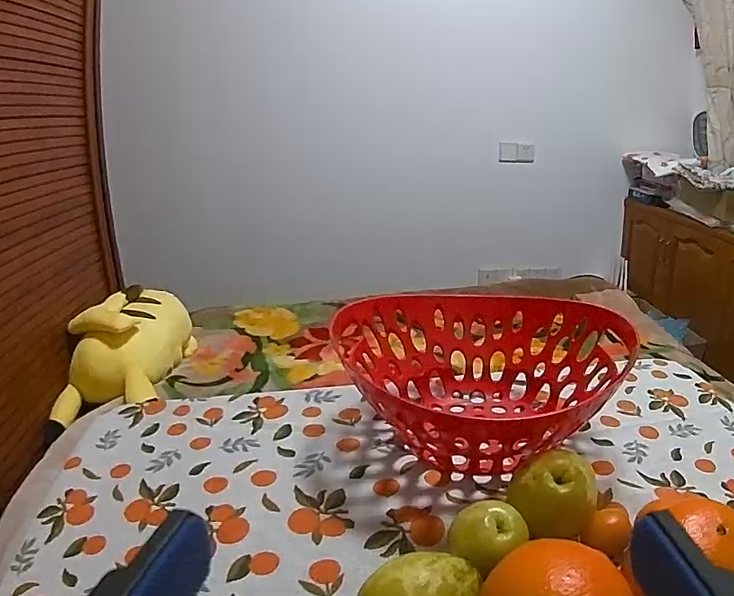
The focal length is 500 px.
Prompt: please estimate depth for the surface at x=130, y=310
No need to be exact. Write numbers in words.
Response: One thousand one hundred nine millimetres

Prompt: please estimate depth for the surface at x=712, y=349
No need to be exact. Write numbers in words.
Response: One thousand six hundred twenty-nine millimetres

Prompt: please estimate depth for the surface at x=351, y=468
No need to be exact. Write numbers in words.
Response: Three hundred ninety-two millimetres

Prompt: please estimate depth for the surface at x=591, y=337
No need to be exact. Write numbers in words.
Response: Four hundred fifty-five millimetres

Prompt: please estimate depth for the surface at x=358, y=430
No need to be exact. Write numbers in words.
Response: Four hundred forty-four millimetres

Prompt: please estimate depth for the surface at x=512, y=433
No need to be exact. Write numbers in words.
Response: Two hundred ninety-nine millimetres

